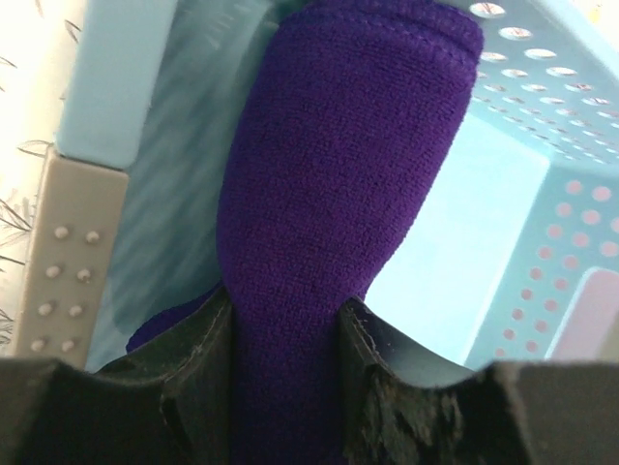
- So how far is the spot at pixel (334, 421) from the spot at pixel (57, 71), in inches? Just the number.
= 5.1
- So how far is the spot at pixel (16, 128) from the spot at pixel (114, 81), in inches? Just the number.
= 2.1
- So how far is the spot at pixel (571, 290) from the spot at pixel (296, 190), in inches? Just the number.
= 9.4
- From where this photo was taken, how far away is the spot at pixel (57, 71), in inches? Just the number.
= 4.7
- Depth estimate for the spot at pixel (16, 128), please. Use inches. Just the number.
= 4.7
- Guess how far the spot at pixel (114, 81) is from the lens. Use inches. Just the number.
= 3.5
